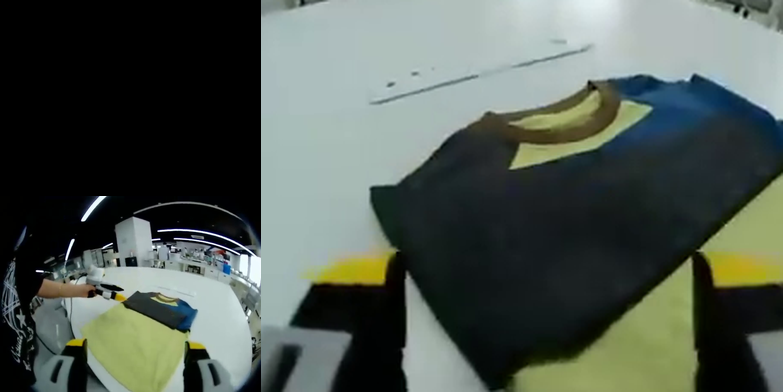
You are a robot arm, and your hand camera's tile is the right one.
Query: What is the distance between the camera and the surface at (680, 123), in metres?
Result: 0.30 m
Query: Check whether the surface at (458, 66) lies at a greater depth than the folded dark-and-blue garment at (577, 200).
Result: Yes
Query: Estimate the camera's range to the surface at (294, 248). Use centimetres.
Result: 21 cm
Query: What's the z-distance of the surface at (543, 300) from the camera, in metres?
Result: 0.18 m
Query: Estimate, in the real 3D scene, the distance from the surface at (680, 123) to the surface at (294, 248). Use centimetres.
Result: 32 cm
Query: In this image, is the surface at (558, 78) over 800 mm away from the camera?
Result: No
